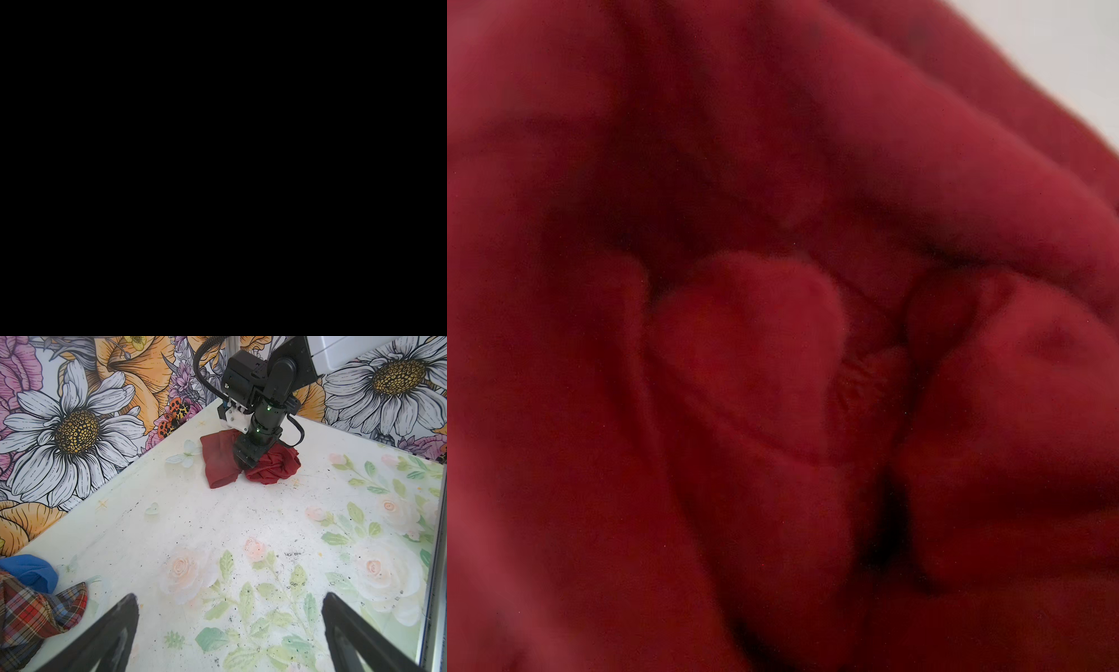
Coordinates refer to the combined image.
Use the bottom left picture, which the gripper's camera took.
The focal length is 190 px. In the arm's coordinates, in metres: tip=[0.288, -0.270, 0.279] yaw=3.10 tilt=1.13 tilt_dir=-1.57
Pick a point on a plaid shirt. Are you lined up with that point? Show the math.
Plaid shirt: at (12, 609)
Where the gripper would land if lowered vertically: (243, 640)
Gap right in the image ≈ -0.362 m
Gap up in the image ≈ 0.040 m
Image right, in the arm's axes = (cos(yaw), sin(yaw)) = (cos(3.10), sin(3.10)) = (-0.999, 0.042)
Image up, in the arm's axes = (-sin(yaw), cos(yaw)) = (-0.042, -0.999)
Move = gap right * image right + gap up * image up = -0.362 * (-0.999, 0.042) + 0.040 * (-0.042, -0.999) = (0.360, -0.055) m
New position = tip + move = (0.288, -0.270) + (0.360, -0.055) = (0.648, -0.325) m
Length of the move = sqrt(0.360^2 + (-0.055)^2) = 0.364 m
Lined up (within 0.02 m)? 0.364 >= 0.02, so no
